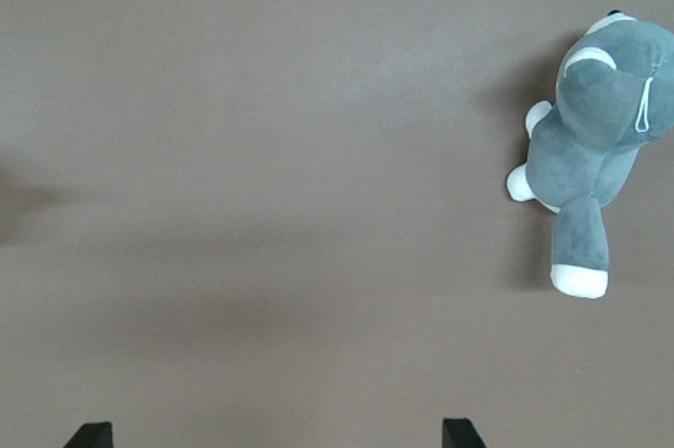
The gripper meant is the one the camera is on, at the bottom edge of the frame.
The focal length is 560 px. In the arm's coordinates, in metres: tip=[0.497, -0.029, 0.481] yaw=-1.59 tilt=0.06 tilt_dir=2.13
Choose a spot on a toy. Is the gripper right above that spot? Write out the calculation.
Toy: pixel (630, 79)
Going straight down, the gripper lands at: (321, 216)
Gap right in the picture ≈ 0.265 m
Gap up in the picture ≈ 0.133 m
Picture right, in the arm's axes = (cos(yaw), sin(yaw)) = (cos(-1.59), sin(-1.59)) = (-0.019, -1.000)
Picture up, in the arm's axes = (-sin(yaw), cos(yaw)) = (1.000, -0.019)
Move = gap right × picture right + gap up × picture up = 0.265 × (-0.019, -1.000) + 0.133 × (1.000, -0.019) = (0.128, -0.268) m
Target = tip + move = (0.497, -0.029) + (0.128, -0.268) = (0.625, -0.297) m
Length of the move = √(0.128² + (-0.268)²) = 0.297 m
Lined up (within 0.02 m)? 0.297 ≥ 0.02, so no
